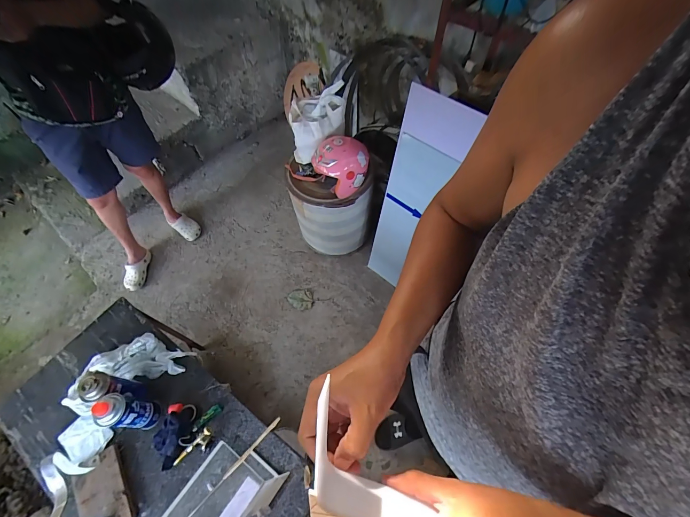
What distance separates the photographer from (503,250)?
269mm

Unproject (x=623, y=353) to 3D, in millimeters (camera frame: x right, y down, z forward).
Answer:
(189, 64, 215)

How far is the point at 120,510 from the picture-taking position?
2.343ft

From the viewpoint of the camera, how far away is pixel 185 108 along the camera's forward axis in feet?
5.789

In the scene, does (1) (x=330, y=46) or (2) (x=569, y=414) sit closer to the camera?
(2) (x=569, y=414)

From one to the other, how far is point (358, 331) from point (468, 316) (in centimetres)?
119.7

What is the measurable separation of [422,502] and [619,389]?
7.21 inches

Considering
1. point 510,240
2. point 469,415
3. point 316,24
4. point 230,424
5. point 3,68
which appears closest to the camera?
point 510,240

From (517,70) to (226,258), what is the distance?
1.629 metres

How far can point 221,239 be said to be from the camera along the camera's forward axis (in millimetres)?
1749

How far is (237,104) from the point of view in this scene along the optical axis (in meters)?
1.848

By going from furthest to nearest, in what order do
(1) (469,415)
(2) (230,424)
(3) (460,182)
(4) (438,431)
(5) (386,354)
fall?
(2) (230,424) > (4) (438,431) > (3) (460,182) > (1) (469,415) > (5) (386,354)

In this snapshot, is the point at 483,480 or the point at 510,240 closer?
the point at 510,240

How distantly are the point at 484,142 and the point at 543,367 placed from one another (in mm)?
217

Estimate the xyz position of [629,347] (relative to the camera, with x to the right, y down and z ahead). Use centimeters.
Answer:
(19.0, 6.0, 21.2)

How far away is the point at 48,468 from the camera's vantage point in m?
0.651

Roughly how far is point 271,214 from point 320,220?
1.755ft

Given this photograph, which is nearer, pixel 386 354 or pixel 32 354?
pixel 386 354

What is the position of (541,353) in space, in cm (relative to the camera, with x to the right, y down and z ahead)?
(15.8, 7.6, 25.4)

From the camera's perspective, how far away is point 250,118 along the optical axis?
6.489 ft

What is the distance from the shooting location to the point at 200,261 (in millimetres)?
1687

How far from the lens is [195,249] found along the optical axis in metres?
1.717

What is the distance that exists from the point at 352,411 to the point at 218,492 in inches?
17.38
